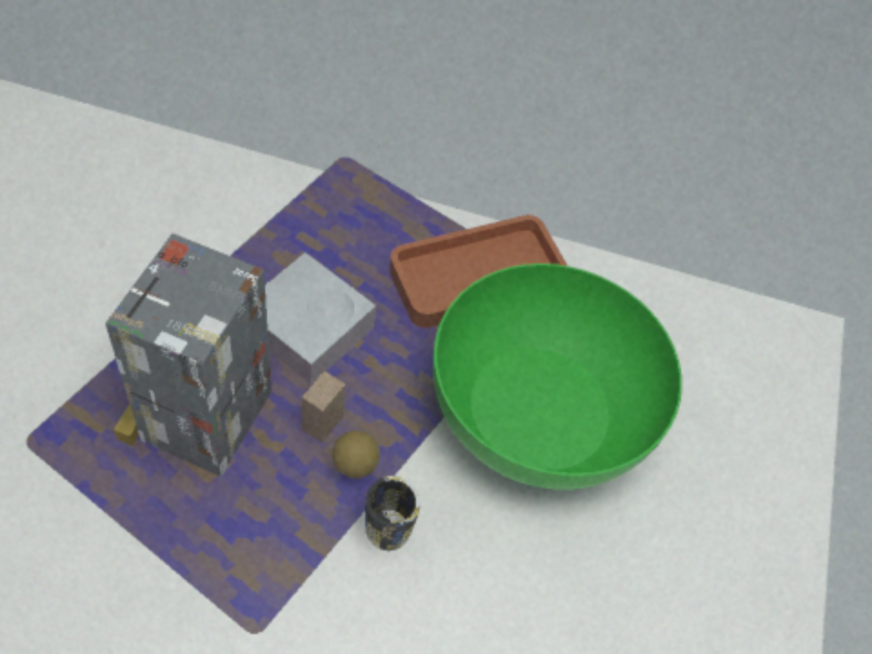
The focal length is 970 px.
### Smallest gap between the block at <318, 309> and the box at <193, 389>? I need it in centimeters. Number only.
2.9

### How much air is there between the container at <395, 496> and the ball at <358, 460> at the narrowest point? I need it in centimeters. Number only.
2.3

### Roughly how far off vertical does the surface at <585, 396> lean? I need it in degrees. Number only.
90

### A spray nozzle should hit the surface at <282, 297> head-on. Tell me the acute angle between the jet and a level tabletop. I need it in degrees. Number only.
90

